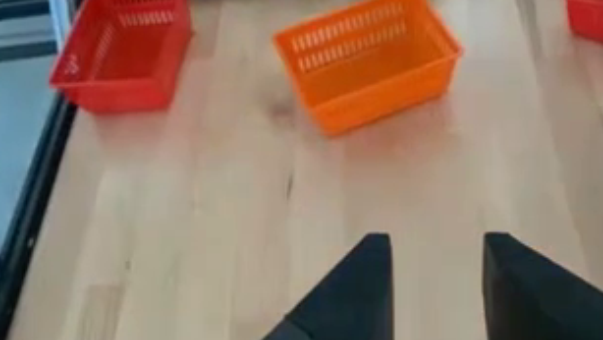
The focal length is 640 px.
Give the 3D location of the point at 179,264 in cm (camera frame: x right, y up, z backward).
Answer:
(-10.2, -8.0, -56.0)

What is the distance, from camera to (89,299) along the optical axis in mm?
561

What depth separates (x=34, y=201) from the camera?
2.097 feet

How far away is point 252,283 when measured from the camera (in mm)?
532

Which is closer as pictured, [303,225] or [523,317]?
[523,317]

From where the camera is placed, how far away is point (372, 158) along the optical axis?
0.58 metres

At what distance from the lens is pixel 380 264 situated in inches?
3.52

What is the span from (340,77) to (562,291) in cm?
58.4

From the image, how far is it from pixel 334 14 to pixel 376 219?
0.22 m

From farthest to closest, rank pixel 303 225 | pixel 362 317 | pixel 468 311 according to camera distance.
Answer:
pixel 303 225
pixel 468 311
pixel 362 317

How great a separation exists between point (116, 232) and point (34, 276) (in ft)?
0.26

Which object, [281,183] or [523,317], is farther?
[281,183]

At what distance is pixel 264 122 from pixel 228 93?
0.06 m

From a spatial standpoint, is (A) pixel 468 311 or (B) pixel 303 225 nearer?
(A) pixel 468 311

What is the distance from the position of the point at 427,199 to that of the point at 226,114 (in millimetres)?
229

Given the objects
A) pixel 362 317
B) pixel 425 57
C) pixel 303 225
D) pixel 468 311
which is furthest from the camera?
pixel 425 57

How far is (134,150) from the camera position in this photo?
65.4cm

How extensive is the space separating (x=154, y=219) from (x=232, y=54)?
213 mm

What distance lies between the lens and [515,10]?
0.65 m

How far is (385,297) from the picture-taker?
0.08 m

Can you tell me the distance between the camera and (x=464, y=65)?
624 mm

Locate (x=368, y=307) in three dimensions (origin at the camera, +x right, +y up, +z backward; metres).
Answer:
(0.008, -0.016, -0.076)

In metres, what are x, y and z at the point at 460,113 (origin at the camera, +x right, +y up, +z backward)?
(0.152, 0.054, -0.590)
